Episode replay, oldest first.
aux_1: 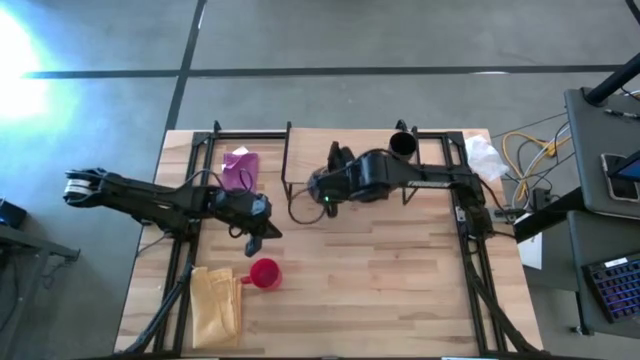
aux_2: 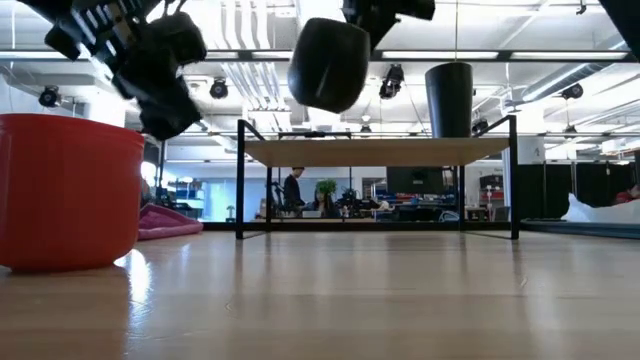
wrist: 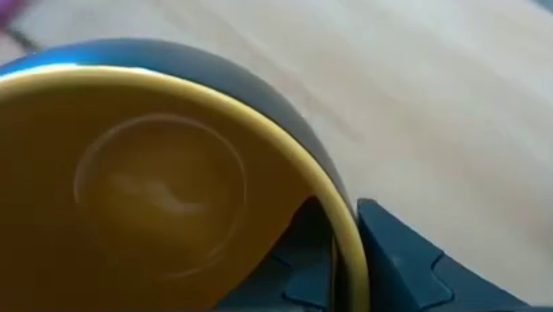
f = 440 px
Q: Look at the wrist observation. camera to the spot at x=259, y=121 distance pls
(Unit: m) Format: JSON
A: {"estimate_m": 0.073}
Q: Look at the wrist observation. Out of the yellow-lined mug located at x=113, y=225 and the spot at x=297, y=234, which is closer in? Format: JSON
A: {"estimate": "spot at x=297, y=234"}
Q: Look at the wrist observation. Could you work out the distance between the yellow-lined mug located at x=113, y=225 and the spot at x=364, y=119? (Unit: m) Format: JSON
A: {"estimate_m": 0.141}
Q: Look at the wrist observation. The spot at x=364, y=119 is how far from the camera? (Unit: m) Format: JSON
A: {"estimate_m": 0.235}
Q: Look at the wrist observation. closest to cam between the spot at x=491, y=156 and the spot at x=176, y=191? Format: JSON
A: {"estimate": "spot at x=176, y=191"}
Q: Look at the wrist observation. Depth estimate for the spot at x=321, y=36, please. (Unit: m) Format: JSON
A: {"estimate_m": 0.246}
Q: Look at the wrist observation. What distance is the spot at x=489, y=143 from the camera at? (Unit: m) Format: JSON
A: {"estimate_m": 0.237}
